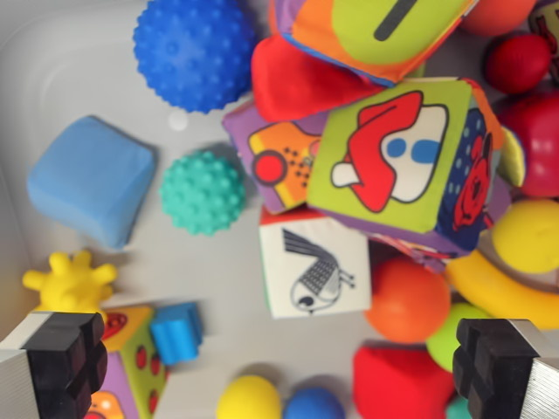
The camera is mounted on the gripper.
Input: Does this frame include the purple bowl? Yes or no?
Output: no
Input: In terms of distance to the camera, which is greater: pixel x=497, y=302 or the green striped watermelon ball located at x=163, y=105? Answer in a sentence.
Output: I can't tell, because I don't see any green striped watermelon ball.
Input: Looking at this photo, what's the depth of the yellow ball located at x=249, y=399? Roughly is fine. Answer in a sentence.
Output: The picture puts the yellow ball located at x=249, y=399 at a depth of 40 cm.
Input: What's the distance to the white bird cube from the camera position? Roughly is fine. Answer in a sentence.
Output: From the viewpoint of this photo, the white bird cube is 33 cm away.
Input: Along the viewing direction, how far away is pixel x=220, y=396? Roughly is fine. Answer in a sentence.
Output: The estimated depth of pixel x=220, y=396 from the camera is 45 cm.
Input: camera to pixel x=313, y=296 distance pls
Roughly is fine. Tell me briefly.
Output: The z-distance from the camera to pixel x=313, y=296 is 33 cm.
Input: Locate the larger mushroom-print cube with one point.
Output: x=402, y=157
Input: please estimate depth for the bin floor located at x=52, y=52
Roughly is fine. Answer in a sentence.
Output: In camera coordinates, the bin floor located at x=52, y=52 has a depth of 36 cm.
